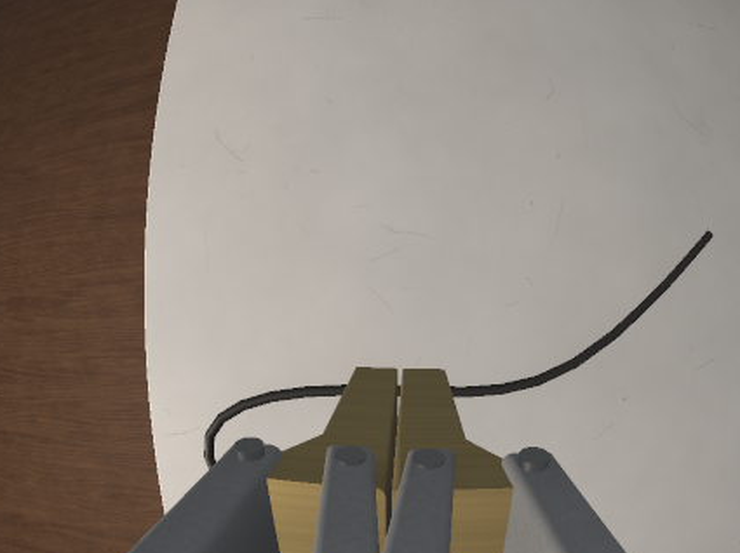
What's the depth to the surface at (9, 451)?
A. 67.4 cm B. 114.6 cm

B

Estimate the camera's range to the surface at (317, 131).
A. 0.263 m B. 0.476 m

A

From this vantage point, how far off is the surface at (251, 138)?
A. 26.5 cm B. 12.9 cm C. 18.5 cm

A

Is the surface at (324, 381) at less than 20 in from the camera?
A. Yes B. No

A

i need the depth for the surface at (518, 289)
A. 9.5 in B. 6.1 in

A

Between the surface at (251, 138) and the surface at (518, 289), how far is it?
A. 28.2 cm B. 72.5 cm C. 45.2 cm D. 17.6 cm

D

